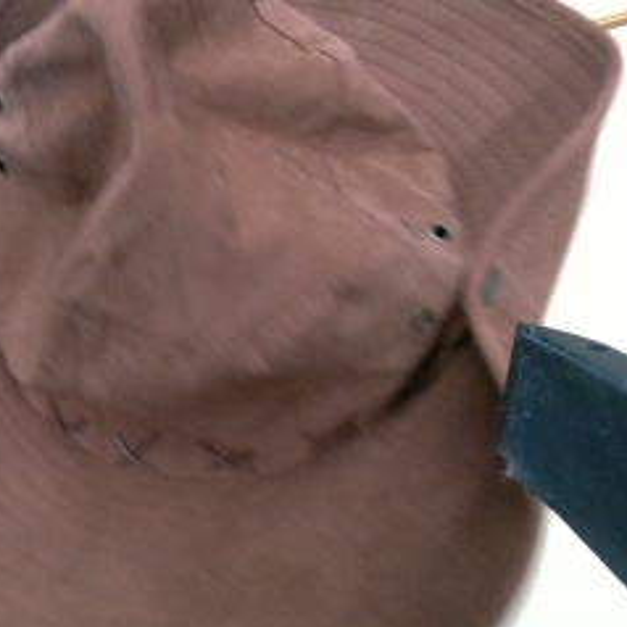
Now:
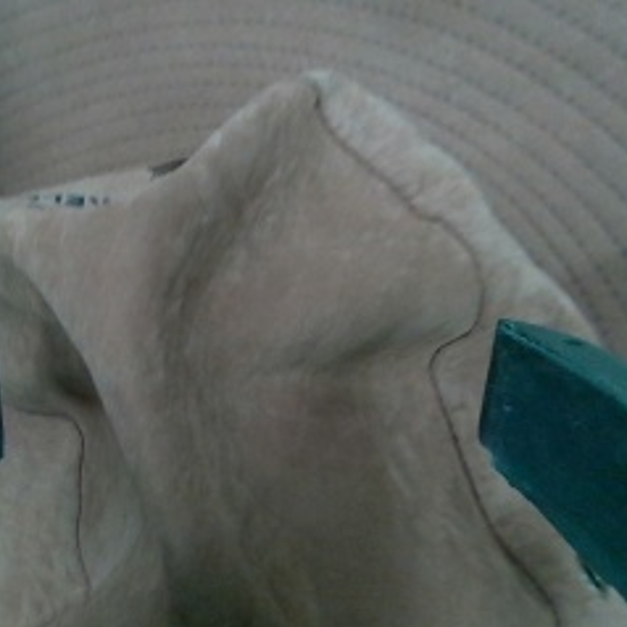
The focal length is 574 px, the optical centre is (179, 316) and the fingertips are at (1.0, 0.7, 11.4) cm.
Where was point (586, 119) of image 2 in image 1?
[452, 61]
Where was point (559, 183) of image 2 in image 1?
[438, 101]
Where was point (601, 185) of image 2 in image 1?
[464, 99]
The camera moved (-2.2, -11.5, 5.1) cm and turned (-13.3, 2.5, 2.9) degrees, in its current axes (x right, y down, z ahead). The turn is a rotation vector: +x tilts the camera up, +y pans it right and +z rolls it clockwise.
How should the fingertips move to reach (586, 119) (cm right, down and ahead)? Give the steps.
In image 1: (452, 61)
Lens distortion: small
Corrected for the turn = (452, 61) rotated by (13.3, -2.5, -2.9) degrees = (441, -128)
Shift in y = -128 - 119 = -247 px
Pixels from centre = -128 - 316 = -444 px
Depth = (focal length * move down - pixels from centre * move ahead) / shift = (574 * (-11.5) - (-444) * 5.1) / (-247) = (-6601 - (-2264.4)) / (-247) = -4336.6 / (-247) = 17.6 cm
Right of the camera = (x - centre x) * depth / focal length = (586 - 179) * 17.6 / 574 = 12.5 cm
Down from the camera = (y - centre y) * depth / focal length = (119 - 316) * 17.6 / 574 = -6.0 cm
Offset = (right, down, depth) - fingertips = (12.5, -6.0, 17.6) - (1.0, 0.7, 11.4) = (11.5, -6.7, 6.2) cm
Between the fingers? no
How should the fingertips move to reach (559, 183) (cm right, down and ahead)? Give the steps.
In image 1: (438, 101)
Lens distortion: small
Corrected for the turn = (438, 101) rotated by (13.3, -2.5, -2.9) degrees = (423, -77)
Shift in y = -77 - 183 = -260 px
Pixels from centre = -77 - 316 = -393 px
Depth = (focal length * move down - pixels from centre * move ahead) / shift = (574 * (-11.5) - (-393) * 5.1) / (-260) = (-6601 - (-2004.3)) / (-260) = -4596.7 / (-260) = 17.7 cm
Right of the camera ~ 11.9 cm
Down from the camera ~ -4.2 cm
Offset = (right, down, depth) - fingertips = (11.9, -4.2, 17.7) - (1.0, 0.7, 11.4) = (10.9, -4.9, 6.3) cm
Between the fingers? no
